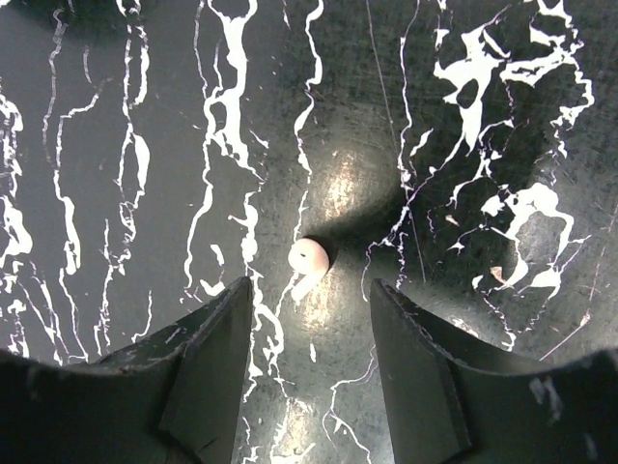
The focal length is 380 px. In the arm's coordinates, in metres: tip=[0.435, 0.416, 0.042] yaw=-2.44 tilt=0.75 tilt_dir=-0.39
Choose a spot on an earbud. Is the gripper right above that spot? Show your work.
Earbud: pixel (307, 258)
Spot straight below the gripper: (326, 270)
Offset right in the image ≈ -0.007 m
Offset up in the image ≈ 0.006 m
Image right, in the arm's axes = (cos(yaw), sin(yaw)) = (cos(-2.44), sin(-2.44)) = (-0.764, -0.645)
Image up, in the arm's axes = (-sin(yaw), cos(yaw)) = (0.645, -0.764)
Move = offset right * image right + offset up * image up = -0.007 * (-0.764, -0.645) + 0.006 * (0.645, -0.764) = (0.009, 0.000) m
Goal = tip + move = (0.435, 0.416) + (0.009, 0.000) = (0.444, 0.416) m
Distance to move = sqrt(0.009^2 + 0.000^2) = 0.009 m
Lined up (within 0.02 m)? 0.009 < 0.02, so yes
